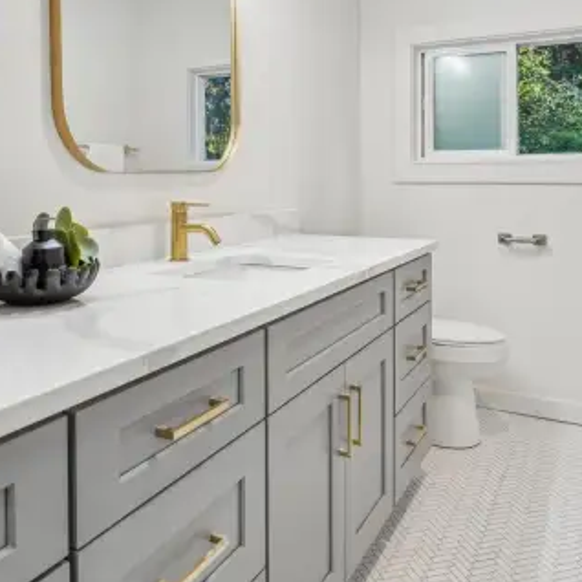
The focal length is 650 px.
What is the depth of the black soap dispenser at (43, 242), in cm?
114.1
